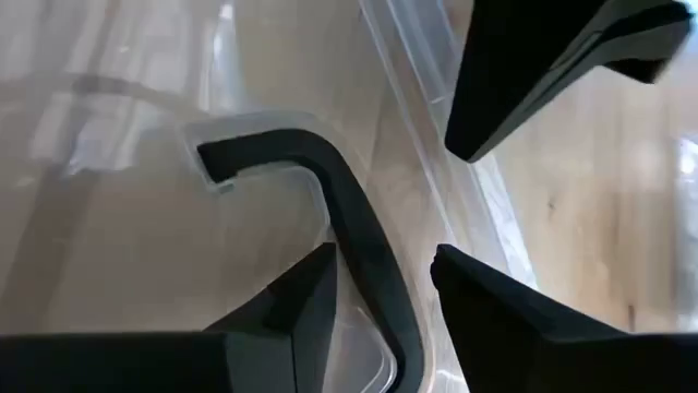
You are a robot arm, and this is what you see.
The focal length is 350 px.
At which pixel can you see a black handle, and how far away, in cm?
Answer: (347, 207), 12 cm
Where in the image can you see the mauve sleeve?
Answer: Not in view.
